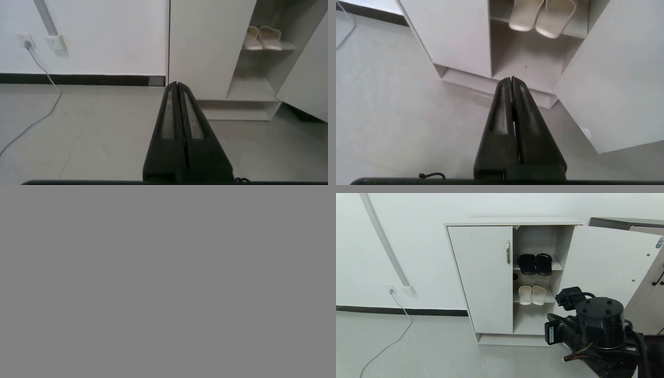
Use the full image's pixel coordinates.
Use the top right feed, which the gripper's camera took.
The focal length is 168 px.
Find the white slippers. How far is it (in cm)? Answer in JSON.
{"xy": [543, 15], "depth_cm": 52.5}
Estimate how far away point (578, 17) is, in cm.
54.4
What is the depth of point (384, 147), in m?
0.763
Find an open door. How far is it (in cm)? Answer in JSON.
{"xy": [623, 77], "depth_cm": 39.4}
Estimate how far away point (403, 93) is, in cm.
87.2
